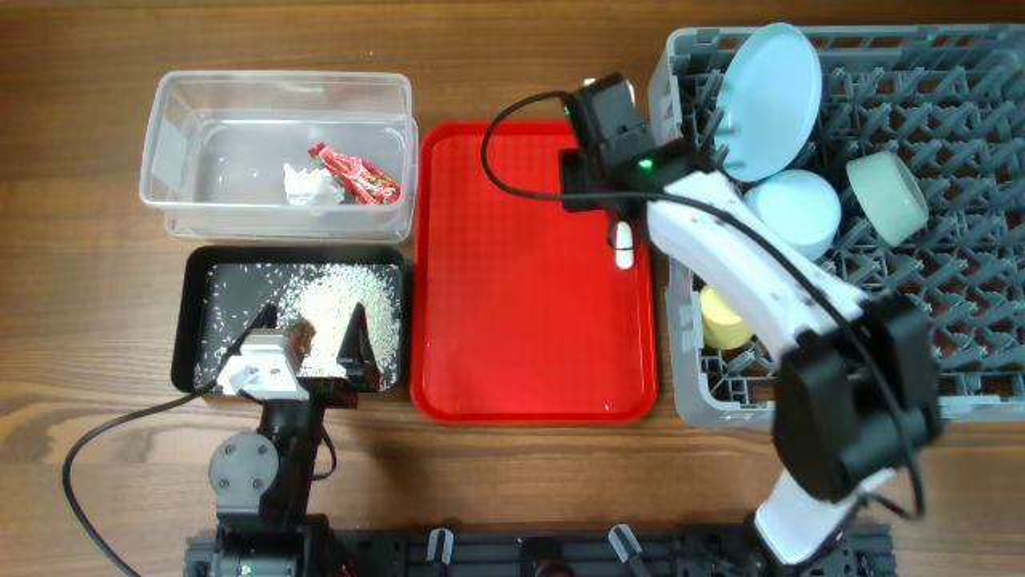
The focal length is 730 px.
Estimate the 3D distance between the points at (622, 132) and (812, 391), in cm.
29.9
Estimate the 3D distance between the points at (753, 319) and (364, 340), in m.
0.392
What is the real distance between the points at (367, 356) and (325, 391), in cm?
6.9
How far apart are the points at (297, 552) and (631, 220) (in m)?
0.406
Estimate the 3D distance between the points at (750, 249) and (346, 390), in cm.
41.0
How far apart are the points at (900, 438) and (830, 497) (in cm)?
6.0
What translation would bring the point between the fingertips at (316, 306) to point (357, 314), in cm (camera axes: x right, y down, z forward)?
4.8, 0.7, -2.6
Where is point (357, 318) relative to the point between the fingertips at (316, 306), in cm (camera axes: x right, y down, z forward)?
4.9, 1.0, -2.8
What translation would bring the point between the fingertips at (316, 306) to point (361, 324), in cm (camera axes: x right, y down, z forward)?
5.1, 1.7, -2.3
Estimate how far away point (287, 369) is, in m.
0.695
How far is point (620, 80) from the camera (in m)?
0.641
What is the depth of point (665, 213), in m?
0.570
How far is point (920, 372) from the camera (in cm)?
46.3
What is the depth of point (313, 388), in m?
0.681
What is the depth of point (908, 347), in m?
0.455
